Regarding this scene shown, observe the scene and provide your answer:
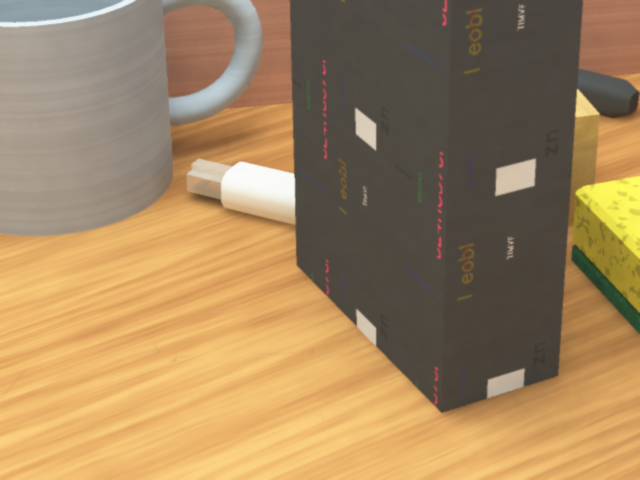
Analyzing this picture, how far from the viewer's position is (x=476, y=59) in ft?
1.386

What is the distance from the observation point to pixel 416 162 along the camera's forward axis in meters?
0.449

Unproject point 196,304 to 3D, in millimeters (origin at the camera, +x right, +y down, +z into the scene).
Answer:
(-38, 20, 525)

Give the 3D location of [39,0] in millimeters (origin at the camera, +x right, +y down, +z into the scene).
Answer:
(-101, -86, 608)

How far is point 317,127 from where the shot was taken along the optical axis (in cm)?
50.2

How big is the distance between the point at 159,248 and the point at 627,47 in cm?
21.9

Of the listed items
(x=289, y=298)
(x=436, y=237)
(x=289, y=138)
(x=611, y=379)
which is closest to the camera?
(x=436, y=237)

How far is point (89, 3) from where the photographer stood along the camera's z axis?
0.607 meters

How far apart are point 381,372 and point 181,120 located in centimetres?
15.3

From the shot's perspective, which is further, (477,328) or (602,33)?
(602,33)

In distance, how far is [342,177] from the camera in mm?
494

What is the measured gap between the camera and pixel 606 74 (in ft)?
2.192

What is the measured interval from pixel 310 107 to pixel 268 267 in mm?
65

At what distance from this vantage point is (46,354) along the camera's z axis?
50.2 cm

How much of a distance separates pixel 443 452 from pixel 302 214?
0.342 feet

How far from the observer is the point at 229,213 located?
576mm
